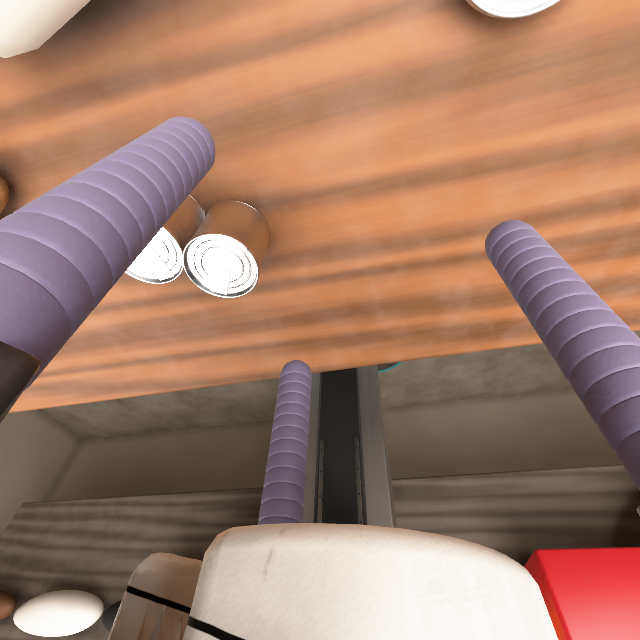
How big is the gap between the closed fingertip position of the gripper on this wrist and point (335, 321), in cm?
22.5

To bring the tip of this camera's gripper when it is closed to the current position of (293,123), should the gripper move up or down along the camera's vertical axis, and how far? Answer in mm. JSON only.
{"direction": "up", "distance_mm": 117}

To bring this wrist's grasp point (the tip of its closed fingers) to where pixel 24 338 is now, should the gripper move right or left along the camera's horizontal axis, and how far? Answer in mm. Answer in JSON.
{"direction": "left", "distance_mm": 41}

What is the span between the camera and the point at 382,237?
292 millimetres

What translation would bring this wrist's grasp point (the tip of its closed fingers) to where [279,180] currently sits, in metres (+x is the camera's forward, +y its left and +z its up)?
(0.123, 0.038, 0.088)

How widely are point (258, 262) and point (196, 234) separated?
0.158 ft

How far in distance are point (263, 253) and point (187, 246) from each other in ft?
0.192

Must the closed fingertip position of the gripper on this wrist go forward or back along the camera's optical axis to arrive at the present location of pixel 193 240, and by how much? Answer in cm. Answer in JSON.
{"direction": "forward", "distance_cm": 9.4}

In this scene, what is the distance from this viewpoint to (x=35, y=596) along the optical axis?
3.657 ft

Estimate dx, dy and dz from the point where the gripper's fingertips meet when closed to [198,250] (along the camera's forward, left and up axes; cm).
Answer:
(10.4, 9.5, 2.9)

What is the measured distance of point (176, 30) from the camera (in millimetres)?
203

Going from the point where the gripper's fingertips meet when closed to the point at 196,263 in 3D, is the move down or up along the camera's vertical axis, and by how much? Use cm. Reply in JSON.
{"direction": "up", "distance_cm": 2.0}

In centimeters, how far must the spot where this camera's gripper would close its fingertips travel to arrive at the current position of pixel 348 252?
17.1

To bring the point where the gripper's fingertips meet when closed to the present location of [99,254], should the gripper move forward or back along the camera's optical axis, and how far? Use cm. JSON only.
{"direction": "back", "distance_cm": 8.7}

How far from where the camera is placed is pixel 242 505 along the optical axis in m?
1.165

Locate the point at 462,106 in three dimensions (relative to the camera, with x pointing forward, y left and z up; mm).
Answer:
(224, -97, 145)

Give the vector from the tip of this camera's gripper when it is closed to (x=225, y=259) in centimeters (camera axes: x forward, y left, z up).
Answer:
(10.9, 7.7, 2.3)

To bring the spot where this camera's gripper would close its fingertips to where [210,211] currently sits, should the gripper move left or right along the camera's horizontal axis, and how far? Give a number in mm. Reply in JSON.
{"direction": "left", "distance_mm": 96}

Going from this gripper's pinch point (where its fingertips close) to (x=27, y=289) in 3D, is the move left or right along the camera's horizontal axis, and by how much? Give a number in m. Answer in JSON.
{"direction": "left", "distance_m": 0.042}

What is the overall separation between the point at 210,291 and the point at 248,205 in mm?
78
